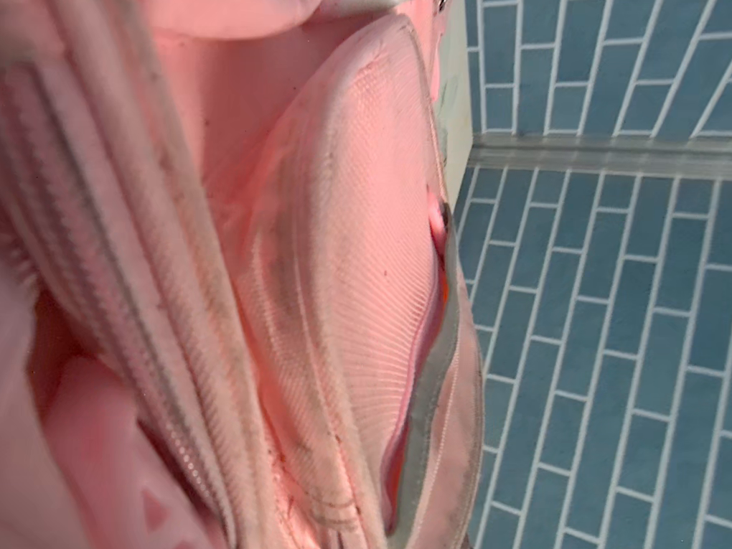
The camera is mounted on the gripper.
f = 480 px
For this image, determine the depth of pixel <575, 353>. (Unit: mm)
About 732mm from the camera.
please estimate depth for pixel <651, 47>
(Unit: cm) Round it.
Depth: 66cm.
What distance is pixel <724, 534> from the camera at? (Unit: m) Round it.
Around 0.63m.
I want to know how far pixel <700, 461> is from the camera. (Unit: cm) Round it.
Approximately 66cm.
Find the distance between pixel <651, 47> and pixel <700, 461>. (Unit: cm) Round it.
They're about 44cm apart.
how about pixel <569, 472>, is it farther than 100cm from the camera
no
